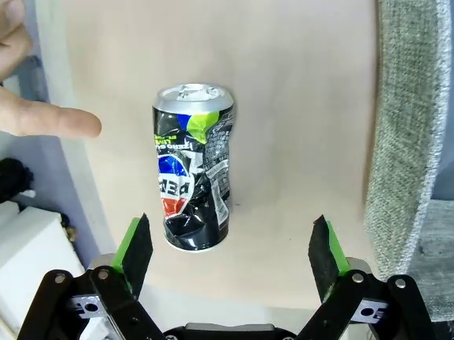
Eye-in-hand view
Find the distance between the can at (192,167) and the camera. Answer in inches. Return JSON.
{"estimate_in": 7.1}
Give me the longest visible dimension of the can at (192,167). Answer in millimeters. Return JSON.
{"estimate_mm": 118}
